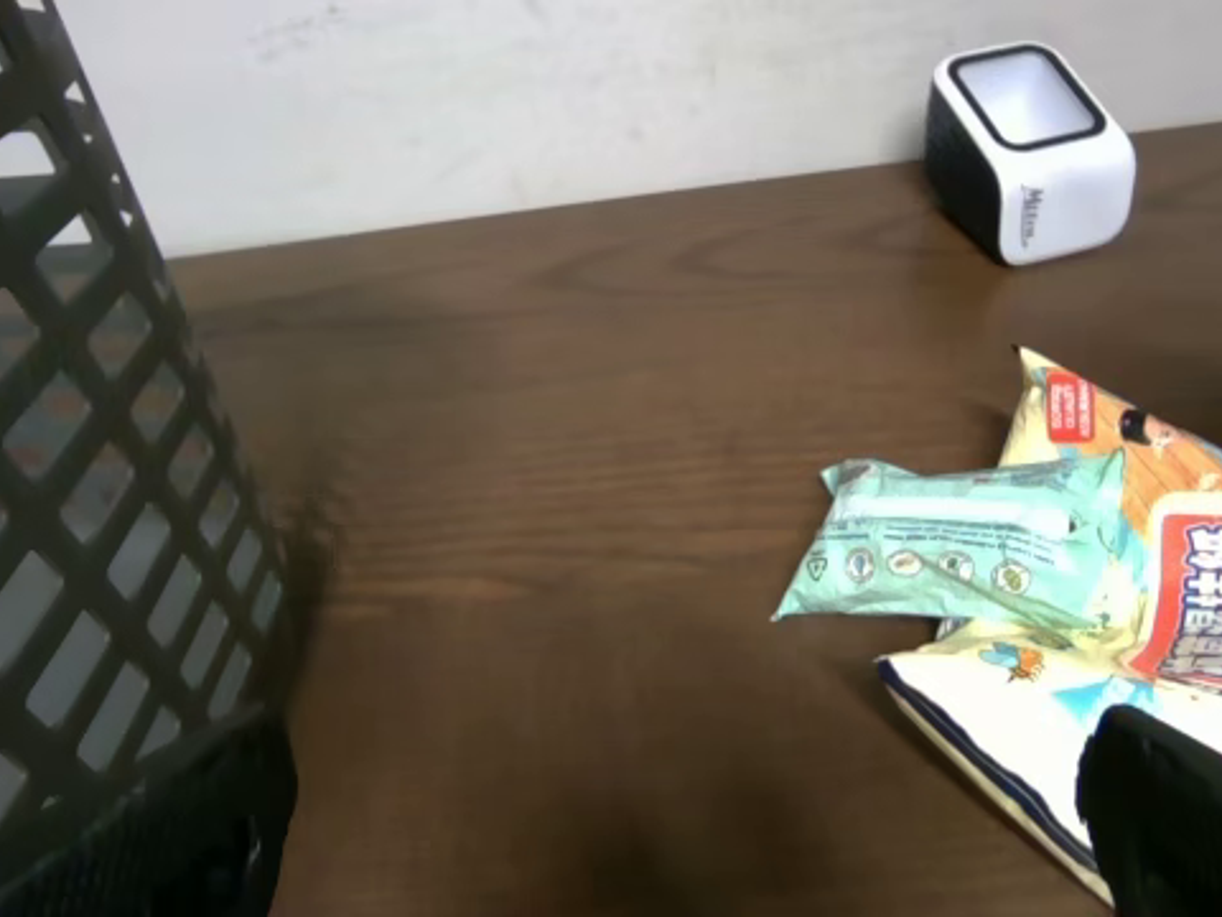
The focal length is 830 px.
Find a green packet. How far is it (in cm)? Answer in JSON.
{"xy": [983, 543], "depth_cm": 28.5}
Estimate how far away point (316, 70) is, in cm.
52.4
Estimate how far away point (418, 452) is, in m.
0.419
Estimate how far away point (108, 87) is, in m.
0.520
